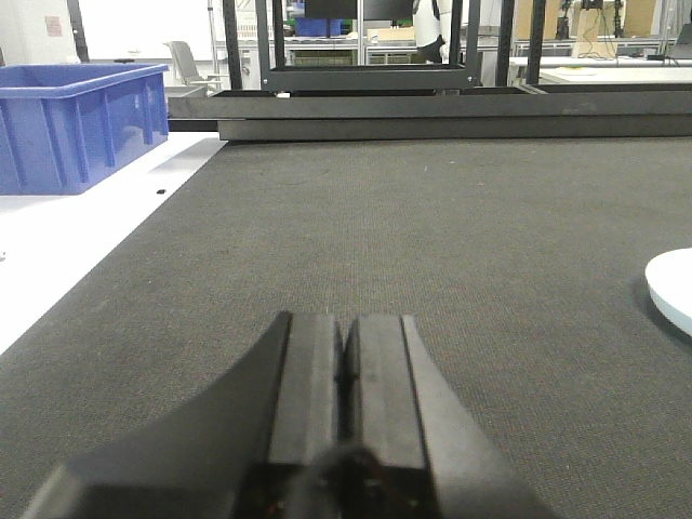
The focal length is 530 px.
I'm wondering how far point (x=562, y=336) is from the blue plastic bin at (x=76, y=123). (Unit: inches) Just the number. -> 29.3
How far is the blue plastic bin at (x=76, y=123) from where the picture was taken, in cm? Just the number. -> 81.5
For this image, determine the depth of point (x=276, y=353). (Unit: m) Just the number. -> 0.097
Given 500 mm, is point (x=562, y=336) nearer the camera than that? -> Yes
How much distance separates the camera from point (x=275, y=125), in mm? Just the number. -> 986
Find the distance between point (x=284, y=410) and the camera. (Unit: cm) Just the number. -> 8.1
